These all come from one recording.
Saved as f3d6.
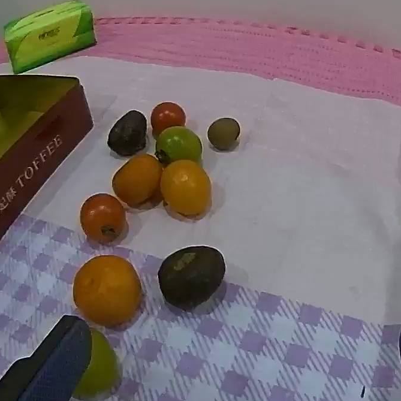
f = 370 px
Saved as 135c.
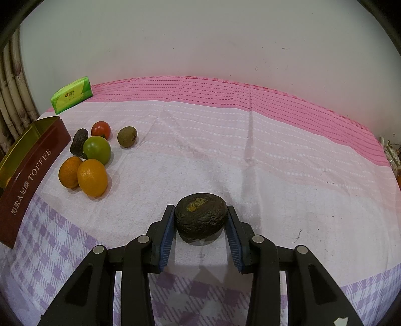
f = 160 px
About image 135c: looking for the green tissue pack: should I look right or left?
Left

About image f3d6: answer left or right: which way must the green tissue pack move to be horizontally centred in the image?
Right

